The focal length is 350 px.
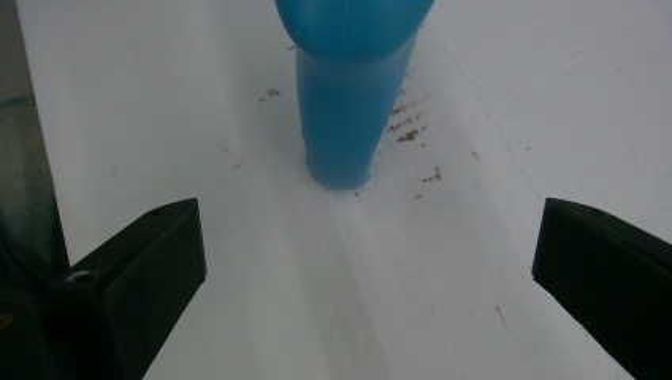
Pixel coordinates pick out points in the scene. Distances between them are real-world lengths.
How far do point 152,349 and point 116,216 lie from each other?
19.2cm

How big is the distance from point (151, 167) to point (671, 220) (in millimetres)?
350

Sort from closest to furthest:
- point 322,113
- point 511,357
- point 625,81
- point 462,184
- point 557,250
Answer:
1. point 557,250
2. point 322,113
3. point 511,357
4. point 462,184
5. point 625,81

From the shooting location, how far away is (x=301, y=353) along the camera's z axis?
0.204 metres

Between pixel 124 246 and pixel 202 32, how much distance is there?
0.249 metres

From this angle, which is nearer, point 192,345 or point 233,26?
point 192,345

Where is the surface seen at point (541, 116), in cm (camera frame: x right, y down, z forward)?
(14.9, -5.3, 24.9)

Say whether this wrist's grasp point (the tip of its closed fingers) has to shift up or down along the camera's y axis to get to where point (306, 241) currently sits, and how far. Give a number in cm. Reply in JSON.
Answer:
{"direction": "down", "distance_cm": 2.7}

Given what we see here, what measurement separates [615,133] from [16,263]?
1.859 ft

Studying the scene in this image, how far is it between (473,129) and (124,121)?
251 mm

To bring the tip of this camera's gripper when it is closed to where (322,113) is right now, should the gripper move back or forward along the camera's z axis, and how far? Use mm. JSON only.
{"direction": "forward", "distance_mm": 23}

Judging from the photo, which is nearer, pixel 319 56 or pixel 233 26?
pixel 319 56

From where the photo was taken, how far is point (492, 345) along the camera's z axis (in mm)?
205

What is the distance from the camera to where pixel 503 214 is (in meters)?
0.228

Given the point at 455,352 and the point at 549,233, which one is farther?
the point at 455,352

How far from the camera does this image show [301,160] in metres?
0.239

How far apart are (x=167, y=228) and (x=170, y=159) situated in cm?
18.3

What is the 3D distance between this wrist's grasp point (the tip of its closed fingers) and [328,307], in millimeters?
120

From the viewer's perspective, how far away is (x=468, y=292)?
214 mm

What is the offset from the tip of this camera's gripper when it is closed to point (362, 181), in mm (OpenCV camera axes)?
(8, -12, 105)

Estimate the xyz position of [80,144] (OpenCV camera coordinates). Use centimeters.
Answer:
(-18.0, -3.2, 24.2)

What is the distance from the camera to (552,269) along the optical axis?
89 mm

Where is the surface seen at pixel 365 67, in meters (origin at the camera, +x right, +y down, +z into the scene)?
(0.009, -0.036, 0.102)

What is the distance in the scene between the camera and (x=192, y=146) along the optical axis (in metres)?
0.241

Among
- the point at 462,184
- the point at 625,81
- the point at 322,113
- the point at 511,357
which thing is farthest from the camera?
the point at 625,81

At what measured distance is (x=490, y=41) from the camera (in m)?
0.267

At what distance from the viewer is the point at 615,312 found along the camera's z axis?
0.237 ft
